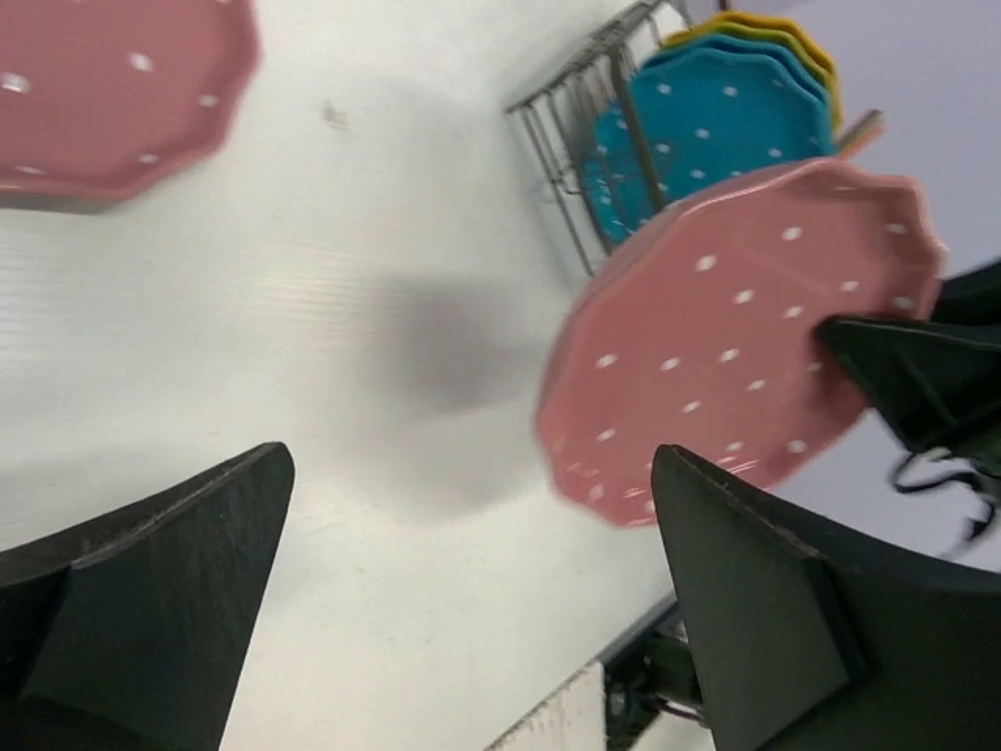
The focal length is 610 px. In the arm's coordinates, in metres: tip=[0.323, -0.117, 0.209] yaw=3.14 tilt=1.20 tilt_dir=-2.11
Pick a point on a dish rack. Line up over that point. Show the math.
Dish rack: pixel (563, 141)
Going straight down, the gripper lands at: (138, 436)
Error right in the picture ≈ 0.326 m
Error up in the picture ≈ 0.244 m
Picture right, in the arm's axes = (cos(yaw), sin(yaw)) = (cos(3.14), sin(3.14)) = (-1.000, 0.002)
Picture up, in the arm's axes = (-sin(yaw), cos(yaw)) = (-0.002, -1.000)
Move = error right · picture right + error up · picture up = 0.326 · (-1.000, 0.002) + 0.244 · (-0.002, -1.000) = (-0.326, -0.243) m
Target = tip + move = (0.323, -0.117) + (-0.326, -0.243) = (-0.003, -0.360) m
Distance to move = √((-0.326)² + (-0.243)²) = 0.407 m
Lined up before the move (within 0.02 m)? 0.407 ≥ 0.02, so no
